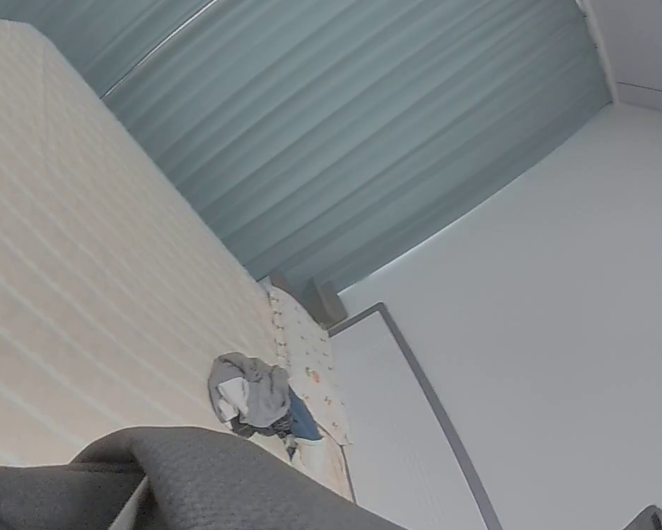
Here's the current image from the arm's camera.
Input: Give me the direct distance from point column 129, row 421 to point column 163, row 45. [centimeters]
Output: Around 163.7 cm.
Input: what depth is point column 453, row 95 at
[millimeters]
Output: That's 1913 mm.
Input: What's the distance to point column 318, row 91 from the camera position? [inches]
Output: I'd estimate 67.9 in.
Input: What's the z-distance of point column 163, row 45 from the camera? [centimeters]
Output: The camera is 142.1 cm from point column 163, row 45.
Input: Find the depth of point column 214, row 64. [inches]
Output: It's roughly 60.4 in from the lens.
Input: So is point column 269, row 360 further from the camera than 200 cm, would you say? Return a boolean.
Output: false
